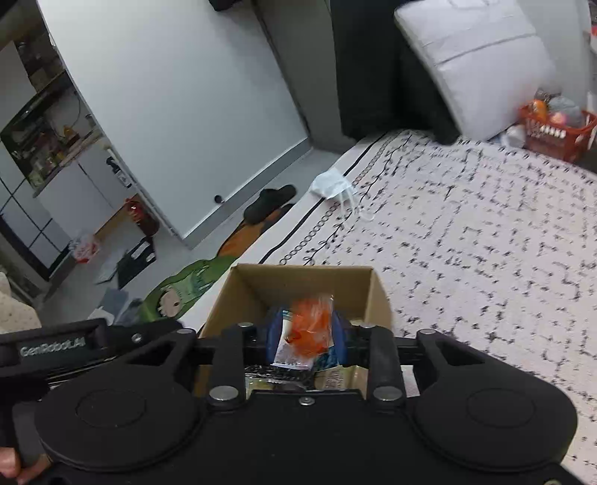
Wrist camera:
The spot at 108,172 lies at roughly 1.81 m from the camera.
Of the spot at 144,101 and the spot at 399,71, the one farther from the camera is the spot at 144,101.
The spot at 74,292 has a depth from the camera of 1.55 m.
The segment joining the spot at 74,292 and the spot at 399,71 has a length of 2.33 m.
As far as I can tell, the spot at 123,281 is 1.33 m from the camera.
The scene depth at the spot at 89,127 is 1.80 m.
Relative to the camera, the spot at 150,179 sits at a depth of 1.08 m.
